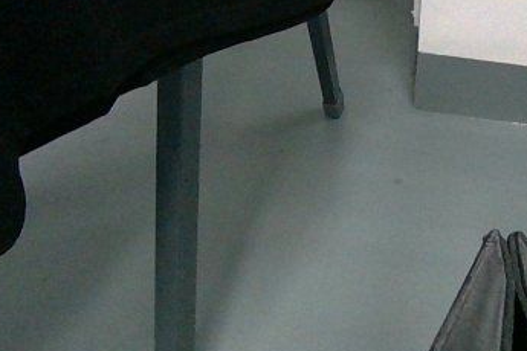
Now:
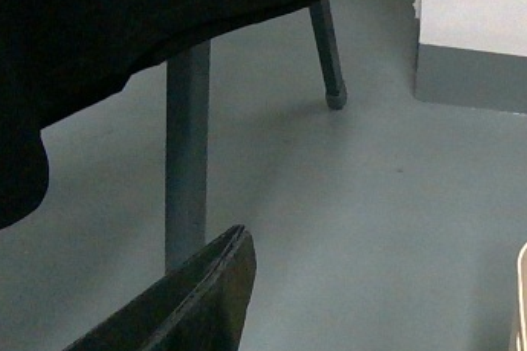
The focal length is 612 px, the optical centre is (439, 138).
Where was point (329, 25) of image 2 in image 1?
[326, 32]
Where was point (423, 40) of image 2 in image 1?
[422, 49]
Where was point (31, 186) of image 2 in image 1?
[6, 222]
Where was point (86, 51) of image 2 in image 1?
[68, 73]
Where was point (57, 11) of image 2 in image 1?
[37, 33]
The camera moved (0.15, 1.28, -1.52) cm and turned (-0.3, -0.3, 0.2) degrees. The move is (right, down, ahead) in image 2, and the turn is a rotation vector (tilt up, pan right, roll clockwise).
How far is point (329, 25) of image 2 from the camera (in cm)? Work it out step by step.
In image 1: (326, 32)
Lens distortion: small
With the camera's turn undone = (326, 32) rotated by (0.3, 0.3, -0.2) degrees = (329, 29)
Disparity in y = 29 - 25 = 4 px, too small to triangulate
Depth ≈ 101.6 cm
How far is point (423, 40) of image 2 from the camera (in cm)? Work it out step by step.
In image 1: (422, 49)
Lens distortion: small
With the camera's turn undone = (422, 49) rotated by (0.3, 0.3, -0.2) degrees = (425, 46)
Disparity in y = 46 - 40 = 6 px, too small to triangulate
Depth ≈ 120.3 cm
